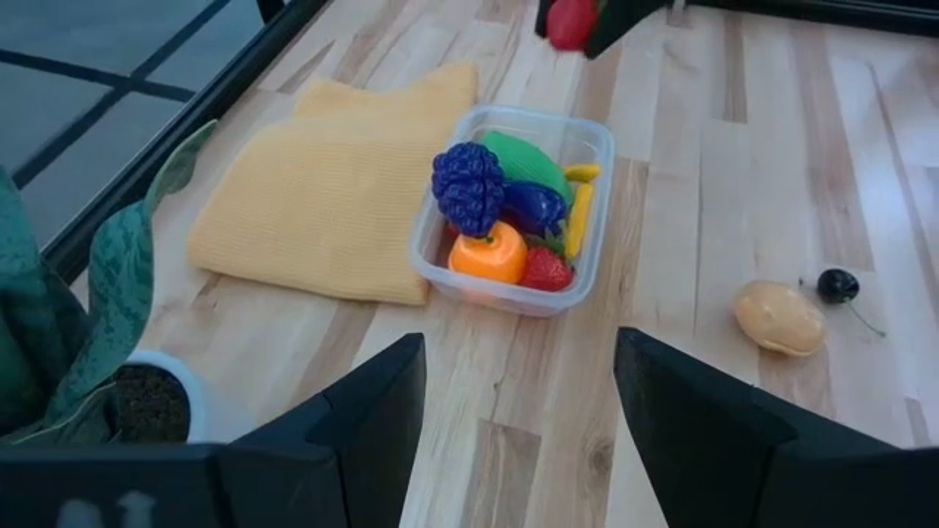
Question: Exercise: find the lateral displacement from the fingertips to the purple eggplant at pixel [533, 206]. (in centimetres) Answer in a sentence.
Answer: The arm's lateral step to align the jaws with the purple eggplant at pixel [533, 206] is 3.0 cm to the right.

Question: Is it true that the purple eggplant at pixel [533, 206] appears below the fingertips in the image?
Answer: No.

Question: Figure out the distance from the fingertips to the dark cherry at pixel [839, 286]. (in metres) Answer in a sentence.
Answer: The dark cherry at pixel [839, 286] lies roughly 0.334 m from the fingertips.

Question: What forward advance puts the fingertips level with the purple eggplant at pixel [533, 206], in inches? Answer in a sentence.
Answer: Along where the gripper points, the separation between its tips and the purple eggplant at pixel [533, 206] is 9.0 in.

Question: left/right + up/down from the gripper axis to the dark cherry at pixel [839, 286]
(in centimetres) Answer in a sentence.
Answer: In gripper coordinates, pointing the fingers straight at the dark cherry at pixel [839, 286] calls for a shift of 24.8 cm to the right and 7.0 cm down.

